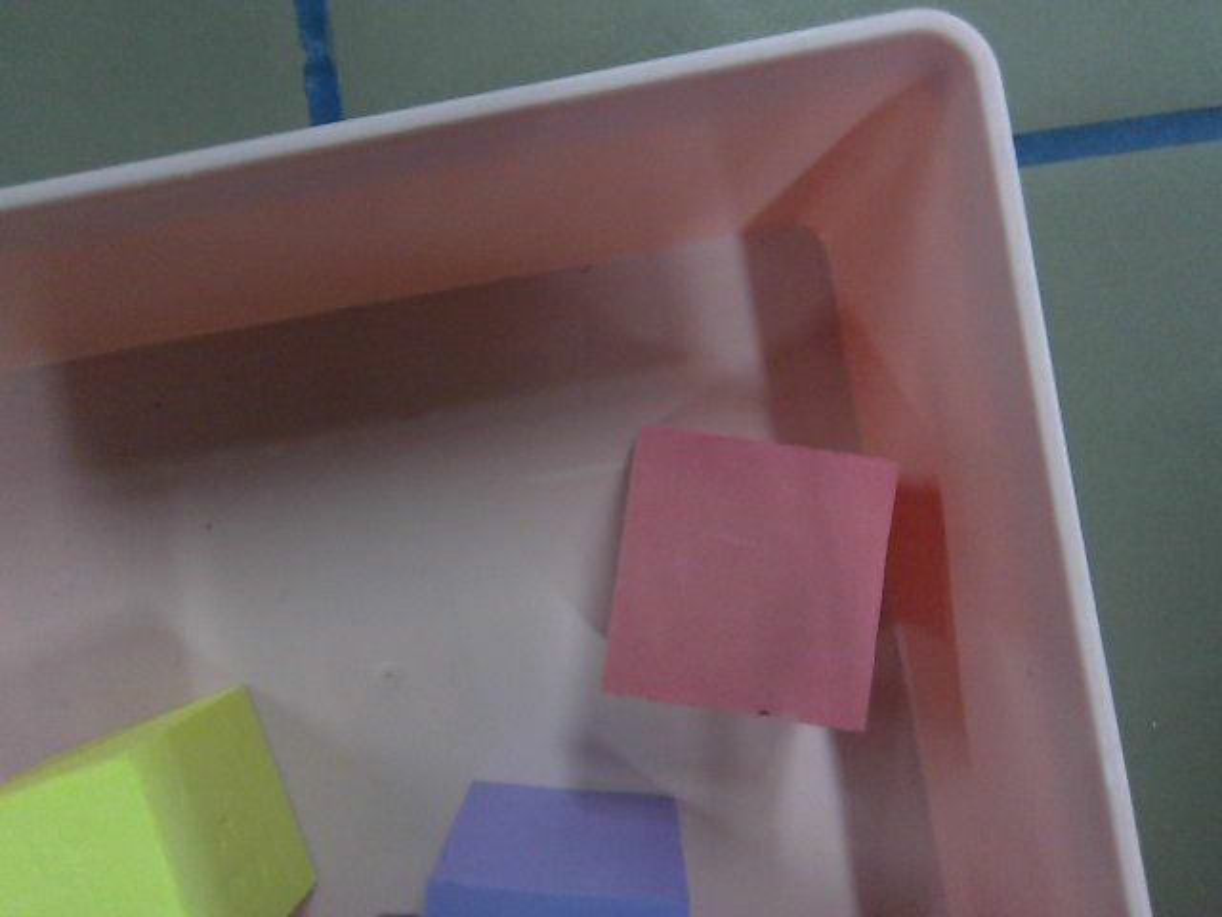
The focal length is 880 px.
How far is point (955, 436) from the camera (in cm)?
20.1
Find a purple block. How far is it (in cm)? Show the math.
Location: (531, 851)
Opposite edges: (443, 850), (680, 850)
Apparent span = 680 − 443 = 237 px
Real span ≈ 6.0 cm
Depth = focal length × real span / apparent span = 880 × 6.0 / 237 = 22.3 cm
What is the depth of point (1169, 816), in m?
0.260
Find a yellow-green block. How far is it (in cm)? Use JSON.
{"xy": [163, 820], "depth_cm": 20.8}
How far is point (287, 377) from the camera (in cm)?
26.6
